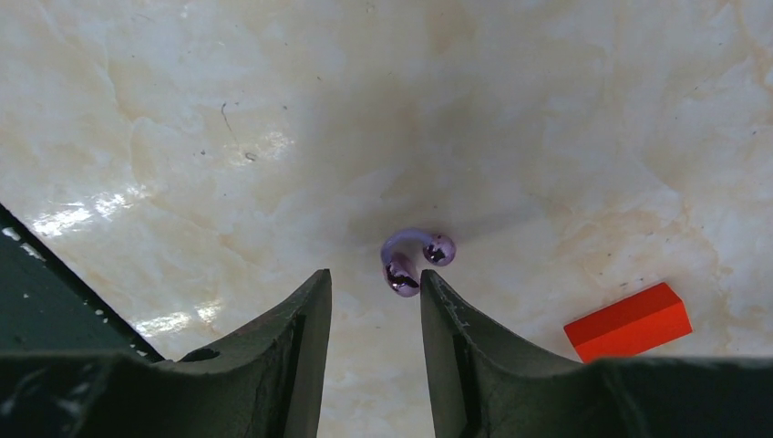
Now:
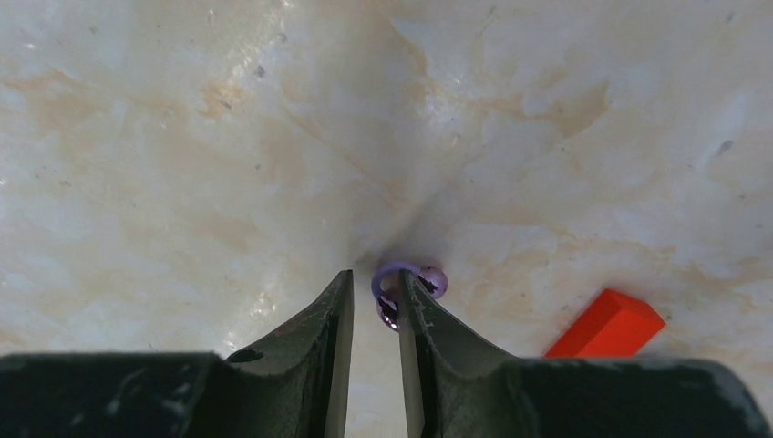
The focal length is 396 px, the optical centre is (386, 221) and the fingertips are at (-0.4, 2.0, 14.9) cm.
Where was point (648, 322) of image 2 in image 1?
[677, 324]
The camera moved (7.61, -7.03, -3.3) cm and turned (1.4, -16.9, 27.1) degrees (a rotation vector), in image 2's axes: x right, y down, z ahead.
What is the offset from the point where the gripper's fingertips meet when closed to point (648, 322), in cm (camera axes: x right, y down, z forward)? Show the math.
Same point in image 1: (677, 324)
Lens distortion: small
Without the rotation = (677, 324) rotated by (-1.4, 16.9, -27.1) degrees = (940, 142)
Parallax in x = 940 − 648 = 292 px
Pixels from centre = 940 − 386 = 554 px
Depth = (focal length × move right − pixels from centre × move ahead) ÷ parallax = (396 × 7.61 − 554 × (-3.3)) ÷ 292 = (3013.56 − (-1828.2)) ÷ 292 = 4841.76 ÷ 292 = 16.6 cm
Right of the camera = (x − centre x) × depth ÷ focal length = (648 − 386) × 16.6 ÷ 396 = 11.0 cm
Down from the camera = (y − centre y) × depth ÷ focal length = (322 − 221) × 16.6 ÷ 396 = 4.2 cm
From the fingertips = (right, down, depth) − fingertips = (11.0, 4.2, 16.6) − (-0.4, 2.0, 14.9) = (11.4, 2.2, 1.7) cm
Would the fingertips close on that exact spot? no
